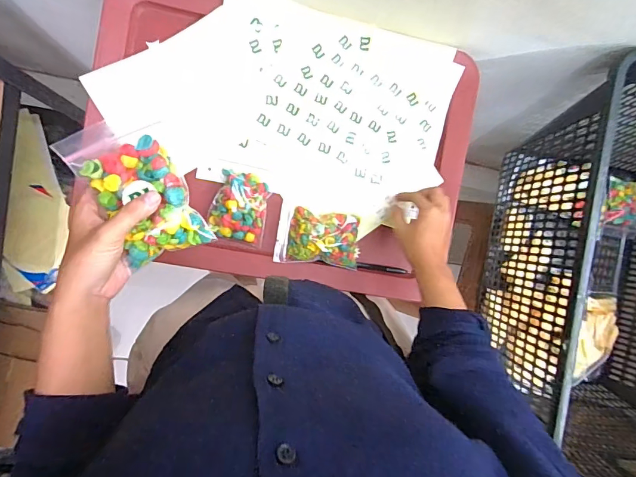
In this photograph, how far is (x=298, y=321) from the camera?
350 millimetres

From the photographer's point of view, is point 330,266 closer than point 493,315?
Yes

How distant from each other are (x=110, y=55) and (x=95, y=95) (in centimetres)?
5.8

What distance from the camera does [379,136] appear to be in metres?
0.586

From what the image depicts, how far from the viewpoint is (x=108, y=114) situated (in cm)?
51.6

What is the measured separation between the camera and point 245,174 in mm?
549

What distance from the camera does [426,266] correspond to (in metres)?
0.496

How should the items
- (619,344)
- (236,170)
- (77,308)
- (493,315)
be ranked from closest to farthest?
(77,308) < (236,170) < (493,315) < (619,344)

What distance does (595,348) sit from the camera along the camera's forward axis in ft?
2.621

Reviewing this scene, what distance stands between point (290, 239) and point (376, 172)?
0.529ft

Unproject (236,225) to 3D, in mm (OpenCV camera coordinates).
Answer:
(-111, -17, 547)

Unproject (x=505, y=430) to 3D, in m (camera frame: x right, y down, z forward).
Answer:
(0.136, 0.139, 0.292)

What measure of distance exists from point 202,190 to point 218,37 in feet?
0.692

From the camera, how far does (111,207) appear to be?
33.0 cm

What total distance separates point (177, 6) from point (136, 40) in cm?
7.3

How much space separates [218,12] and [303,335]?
1.499ft

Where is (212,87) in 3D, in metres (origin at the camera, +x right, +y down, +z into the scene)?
(-0.145, -0.206, 0.551)

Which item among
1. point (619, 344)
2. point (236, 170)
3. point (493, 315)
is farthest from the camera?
point (619, 344)

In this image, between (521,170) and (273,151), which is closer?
(273,151)

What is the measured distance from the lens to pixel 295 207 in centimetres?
55.4

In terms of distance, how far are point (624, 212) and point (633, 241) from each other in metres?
0.077

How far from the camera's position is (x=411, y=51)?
1.879ft

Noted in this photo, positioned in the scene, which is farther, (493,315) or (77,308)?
(493,315)
